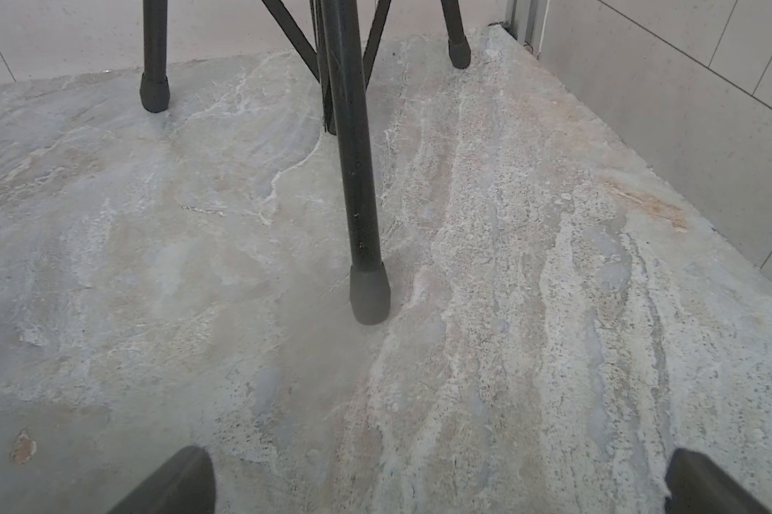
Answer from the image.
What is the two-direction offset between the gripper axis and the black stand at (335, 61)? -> About 4.1 cm left and 5.2 cm up.
